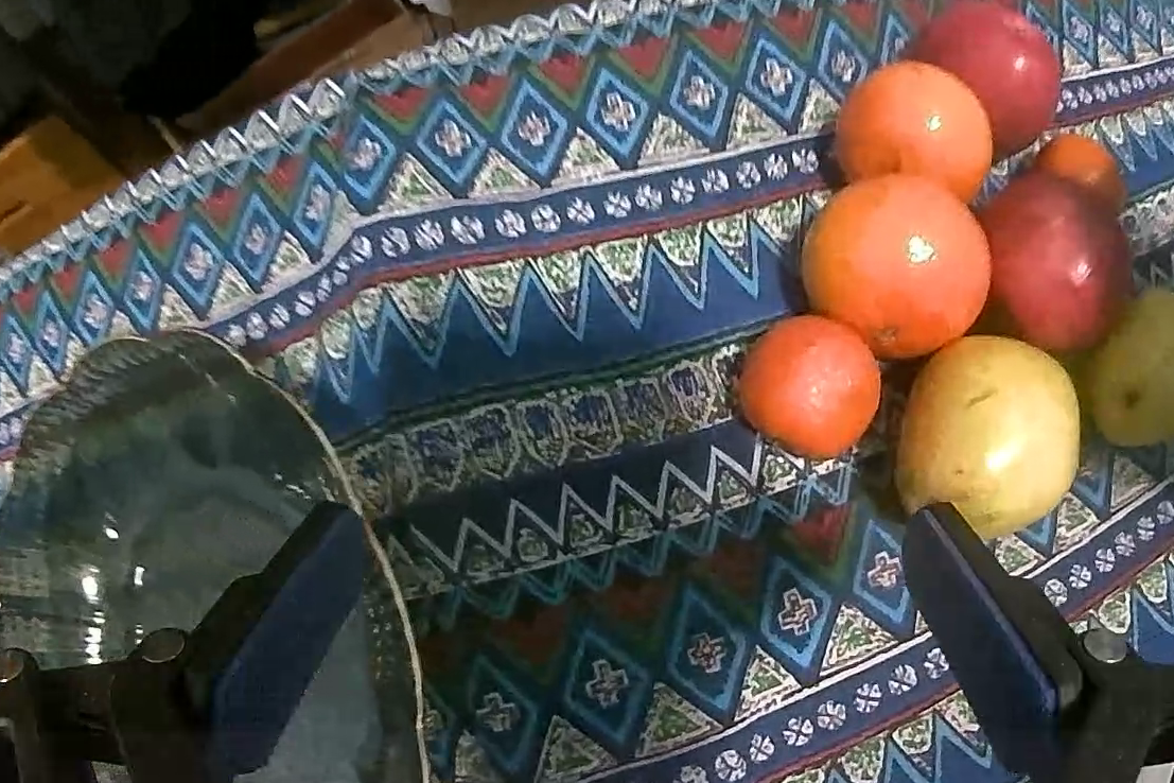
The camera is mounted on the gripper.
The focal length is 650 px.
**Question:** If the photo were rotated a quarter turn counterclockwise, would the large orange at [897, 257] end up nearer the top or bottom?
[A] top
[B] bottom
**Answer:** A

**Question:** If you counted objects on each side of the photo's vertical midline, which side's count, left or right, would include the large orange at [897, 257]?
[A] left
[B] right
**Answer:** B

**Question:** If x were measured leftward from the right edge, which of the small orange fruit at [808, 386] and the image centre would have the higher x, the object or the centre?
[A] the centre
[B] the object
**Answer:** A

